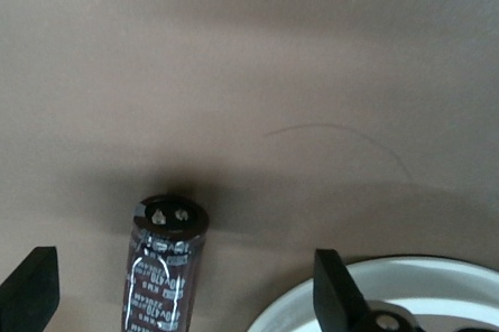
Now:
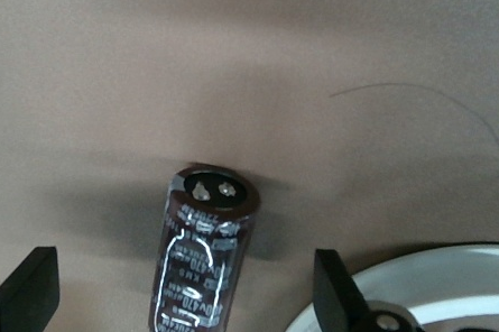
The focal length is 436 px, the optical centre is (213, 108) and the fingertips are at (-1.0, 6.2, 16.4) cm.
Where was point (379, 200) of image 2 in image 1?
[312, 220]
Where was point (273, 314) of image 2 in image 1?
[232, 320]
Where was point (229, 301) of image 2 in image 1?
[187, 308]
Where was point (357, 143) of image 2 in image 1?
[290, 172]
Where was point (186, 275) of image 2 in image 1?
[148, 287]
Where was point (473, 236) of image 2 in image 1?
[395, 249]
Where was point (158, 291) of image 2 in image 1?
[127, 301]
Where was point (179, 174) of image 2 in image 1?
[143, 202]
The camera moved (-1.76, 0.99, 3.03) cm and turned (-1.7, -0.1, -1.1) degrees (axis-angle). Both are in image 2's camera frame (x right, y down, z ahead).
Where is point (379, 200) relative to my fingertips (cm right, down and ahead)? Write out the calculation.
Same point in image 1: (312, 220)
Lens distortion: small
Without the rotation = (312, 220) rotated by (1.7, 0.1, 1.1) degrees = (310, 208)
Shift in x = 310 - 379 = -69 px
Pixels from centre = 310 - 213 = 97 px
Depth = (focal length · move right - pixels from centre · move ahead) / shift = (436 · (-1.76) - 97 · 3.03) / (-69) = (-767.36 - 293.91) / (-69) = -1061.27 / (-69) = 15.4 cm
Right of the camera = (x - centre x) · depth / focal length = (379 - 213) · 15.4 / 436 = 5.9 cm
Down from the camera = (y - centre y) · depth / focal length = (200 - 108) · 15.4 / 436 = 3.2 cm
Offset = (right, down, depth) - fingertips = (5.9, 3.2, 15.4) - (-1.0, 6.2, 16.4) = (6.9, -3.0, -1.0) cm
If I closed now, would that point be between the fingertips? no
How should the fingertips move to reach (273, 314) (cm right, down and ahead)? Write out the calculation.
Same point in image 1: (232, 320)
Lens distortion: small
Without the rotation = (232, 320) rotated by (1.7, 0.1, 1.1) degrees = (229, 305)
Shift in x = 229 - 273 = -44 px
Pixels from centre = 229 - 213 = 16 px
Depth = (focal length · move right - pixels from centre · move ahead) / shift = (436 · (-1.76) - 16 · 3.03) / (-44) = (-767.36 - 48.48) / (-44) = -815.84 / (-44) = 18.5 cm
Right of the camera = (x - centre x) · depth / focal length = (273 - 213) · 18.5 / 436 = 2.5 cm
Down from the camera = (y - centre y) · depth / focal length = (314 - 108) · 18.5 / 436 = 8.7 cm
Offset = (right, down, depth) - fingertips = (2.5, 8.7, 18.5) - (-1.0, 6.2, 16.4) = (3.5, 2.5, 2.1) cm
If I closed now, would that point be between the fingertips? no
